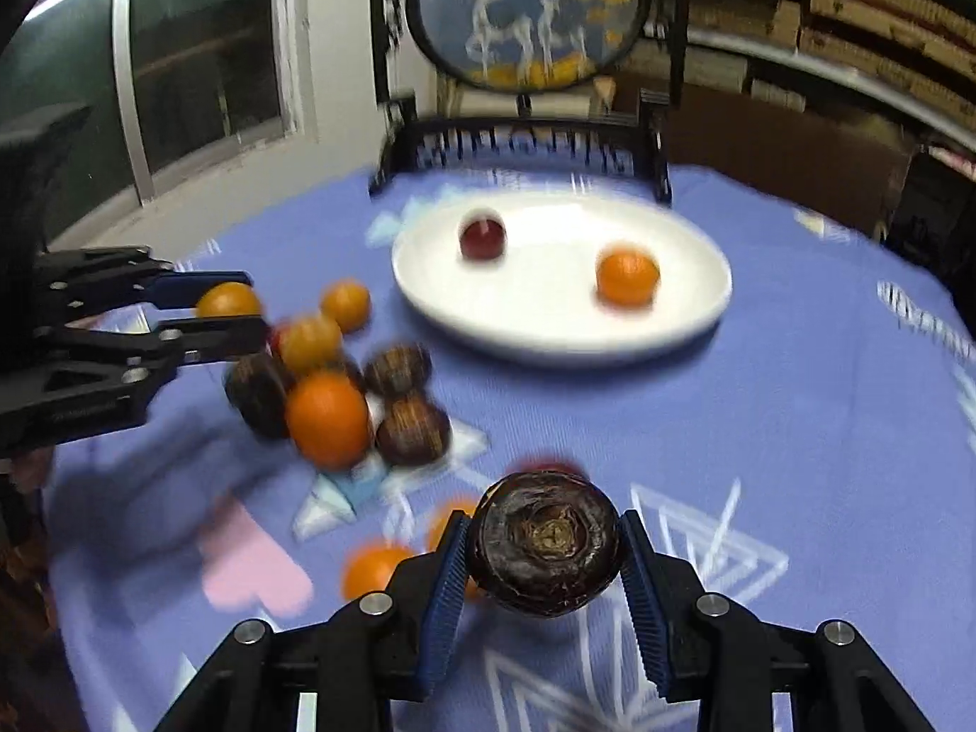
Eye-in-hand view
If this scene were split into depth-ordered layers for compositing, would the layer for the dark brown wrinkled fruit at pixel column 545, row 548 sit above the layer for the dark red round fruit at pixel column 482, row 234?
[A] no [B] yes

B

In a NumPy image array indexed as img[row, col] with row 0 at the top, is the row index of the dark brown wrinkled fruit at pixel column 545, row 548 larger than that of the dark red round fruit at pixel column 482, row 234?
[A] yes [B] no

A

